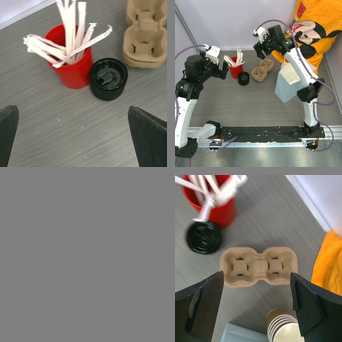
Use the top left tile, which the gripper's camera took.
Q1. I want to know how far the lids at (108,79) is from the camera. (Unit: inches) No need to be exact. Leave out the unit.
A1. 18

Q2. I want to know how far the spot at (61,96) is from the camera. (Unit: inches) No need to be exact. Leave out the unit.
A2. 21

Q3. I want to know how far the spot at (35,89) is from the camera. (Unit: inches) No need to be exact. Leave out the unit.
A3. 22

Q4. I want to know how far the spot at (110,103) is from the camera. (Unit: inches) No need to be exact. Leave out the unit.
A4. 20

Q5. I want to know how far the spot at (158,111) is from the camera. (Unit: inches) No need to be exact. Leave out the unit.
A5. 19

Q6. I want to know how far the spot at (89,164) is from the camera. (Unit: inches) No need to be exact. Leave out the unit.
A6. 18

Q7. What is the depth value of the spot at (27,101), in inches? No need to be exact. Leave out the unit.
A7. 21

